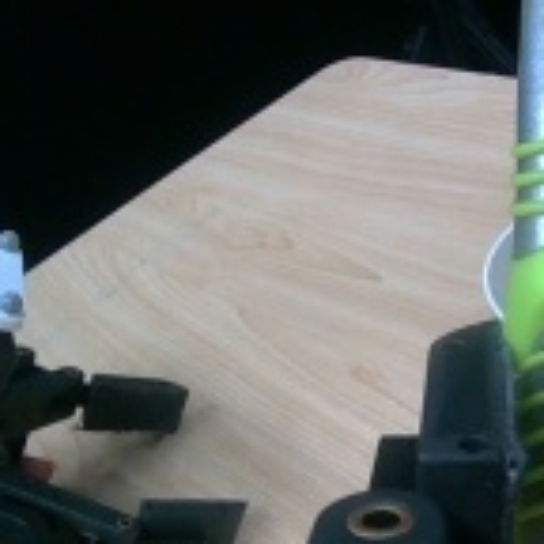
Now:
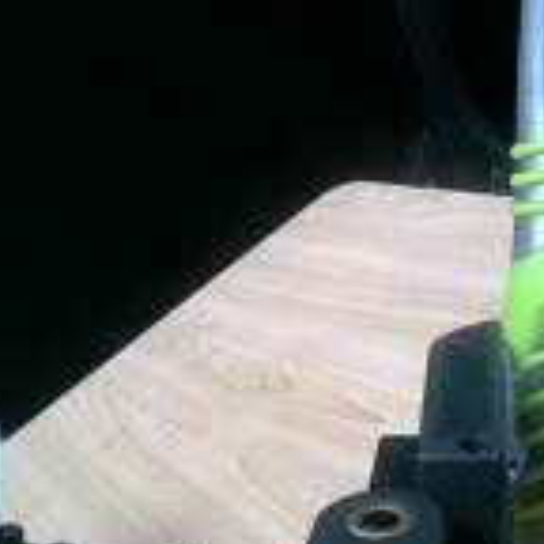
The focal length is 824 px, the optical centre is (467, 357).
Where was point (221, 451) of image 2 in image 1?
[220, 302]
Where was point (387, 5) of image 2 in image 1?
out of view
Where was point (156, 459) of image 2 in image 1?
[157, 307]
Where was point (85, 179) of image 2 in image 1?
[72, 50]
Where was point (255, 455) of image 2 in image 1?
[254, 306]
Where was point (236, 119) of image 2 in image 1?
out of view
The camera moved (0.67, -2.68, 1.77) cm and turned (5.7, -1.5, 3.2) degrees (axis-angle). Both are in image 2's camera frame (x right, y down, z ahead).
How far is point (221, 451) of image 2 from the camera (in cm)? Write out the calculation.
Same point in image 1: (220, 302)
Lens distortion: small
Corrected for the turn = (220, 302) rotated by (-5.7, 1.5, -3.2) degrees = (243, 397)
Disparity in y = 397 - 451 = -54 px
Pixels from centre = 397 - 357 = 40 px
Depth = (focal length · move down - pixels from centre · move ahead) / disparity = (824 · (-2.68) - 40 · 1.77) / (-54) = (-2208.32 - 70.8) / (-54) = -2279.12 / (-54) = 42.2 cm
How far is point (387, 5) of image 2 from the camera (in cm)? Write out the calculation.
Same point in image 1: out of view, so can't triangulate
Estimated depth ≈ 148.3 cm
